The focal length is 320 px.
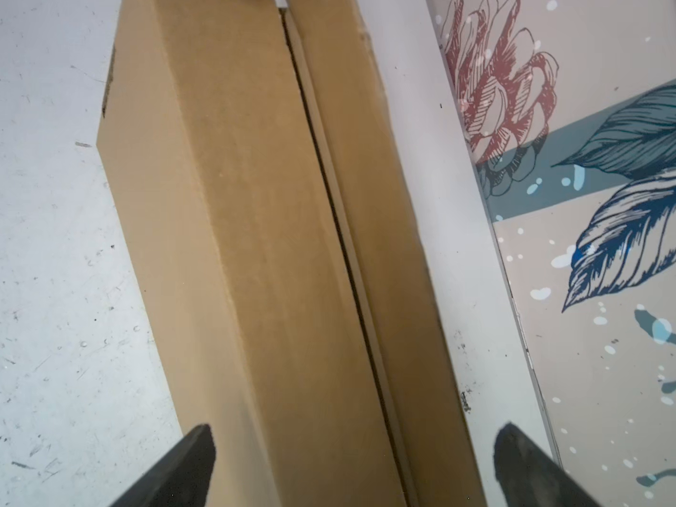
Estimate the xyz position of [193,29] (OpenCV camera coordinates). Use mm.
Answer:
(-48, -71, 112)

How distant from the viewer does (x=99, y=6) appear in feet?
0.81

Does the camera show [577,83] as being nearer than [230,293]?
No

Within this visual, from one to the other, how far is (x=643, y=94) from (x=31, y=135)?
0.53 metres

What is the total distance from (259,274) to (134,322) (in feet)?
0.56

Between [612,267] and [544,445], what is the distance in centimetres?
26.0

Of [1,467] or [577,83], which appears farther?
[577,83]

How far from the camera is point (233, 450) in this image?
0.430ft

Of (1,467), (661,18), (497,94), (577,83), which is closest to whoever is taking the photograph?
(1,467)

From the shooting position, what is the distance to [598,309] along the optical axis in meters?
0.40

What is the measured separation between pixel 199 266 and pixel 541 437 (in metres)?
0.54

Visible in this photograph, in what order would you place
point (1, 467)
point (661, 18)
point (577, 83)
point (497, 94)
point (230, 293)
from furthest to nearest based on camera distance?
point (497, 94)
point (577, 83)
point (661, 18)
point (1, 467)
point (230, 293)

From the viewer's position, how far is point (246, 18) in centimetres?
12.1

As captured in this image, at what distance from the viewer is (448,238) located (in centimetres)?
40.2

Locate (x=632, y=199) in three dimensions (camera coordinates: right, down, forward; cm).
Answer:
(33.8, -5.8, 34.9)

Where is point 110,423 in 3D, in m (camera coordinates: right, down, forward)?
(-0.149, 0.105, 0.221)

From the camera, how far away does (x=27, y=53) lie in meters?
0.22

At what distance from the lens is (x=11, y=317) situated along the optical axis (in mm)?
205

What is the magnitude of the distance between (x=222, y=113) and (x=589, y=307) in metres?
0.49

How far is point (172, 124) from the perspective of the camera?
4.49 inches

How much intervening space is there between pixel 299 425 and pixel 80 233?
0.21 metres

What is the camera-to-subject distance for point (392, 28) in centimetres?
39.6
